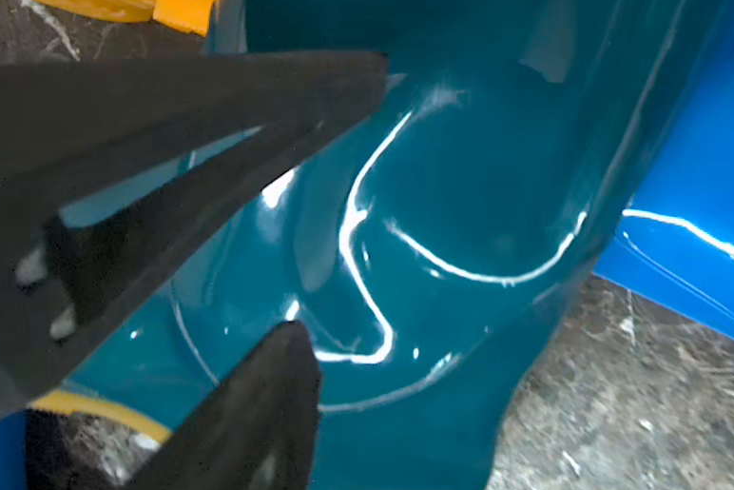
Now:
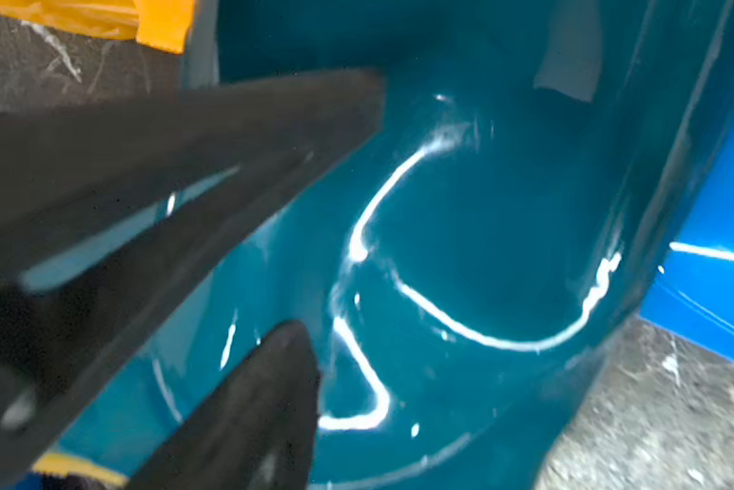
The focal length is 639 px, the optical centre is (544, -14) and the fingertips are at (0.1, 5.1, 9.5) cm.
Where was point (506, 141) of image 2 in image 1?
[494, 107]
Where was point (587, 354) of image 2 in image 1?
[556, 288]
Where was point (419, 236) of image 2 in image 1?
[415, 188]
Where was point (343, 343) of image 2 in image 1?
[350, 278]
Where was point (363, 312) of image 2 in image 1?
[366, 255]
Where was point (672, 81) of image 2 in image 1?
[632, 67]
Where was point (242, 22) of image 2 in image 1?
[267, 1]
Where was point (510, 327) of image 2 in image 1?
[492, 264]
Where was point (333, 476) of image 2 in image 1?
[338, 399]
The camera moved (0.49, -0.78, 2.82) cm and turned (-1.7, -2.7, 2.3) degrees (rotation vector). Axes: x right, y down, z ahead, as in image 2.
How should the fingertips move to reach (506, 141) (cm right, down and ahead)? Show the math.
Match in image 1: (494, 107)
Lens distortion: small
With the camera's turn undone = (494, 107) rotated by (1.7, 2.7, -2.3) degrees = (529, 88)
Shift in y = 88 − 141 = -53 px
Pixels from centre = 88 − (-14) = 102 px
Depth = (focal length × move down − pixels from centre × move ahead) / shift = (639 × (-0.78) − 102 × 2.82) / (-53) = (-498.42 − 287.64) / (-53) = -786.06 / (-53) = 14.8 cm
Right of the camera ≈ -0.9 cm
Down from the camera ≈ 3.3 cm
From the fingertips = (right, down, depth) − fingertips = (-0.9, 3.3, 14.8) − (0.1, 5.1, 9.5) = (-1.0, -1.8, 5.3) cm
If I closed now, would that point be between the fingertips? no
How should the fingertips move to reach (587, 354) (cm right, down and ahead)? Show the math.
Match in image 1: (556, 288)
Lens distortion: small
With the camera's turn undone = (556, 288) rotated by (1.7, 2.7, -2.3) degrees = (597, 265)
Shift in y = 265 − 354 = -89 px
Pixels from centre = 265 − (-14) = 279 px
Depth = (focal length × move down − pixels from centre × move ahead) / shift = (639 × (-0.78) − 279 × 2.82) / (-89) = (-498.42 − 786.78) / (-89) = -1285.2 / (-89) = 14.4 cm
Right of the camera ≈ 1.0 cm
Down from the camera ≈ 7.7 cm
From the fingertips = (right, down, depth) − fingertips = (1.0, 7.7, 14.4) − (0.1, 5.1, 9.5) = (0.9, 2.6, 4.9) cm
If I closed now, would that point be between the fingertips? no
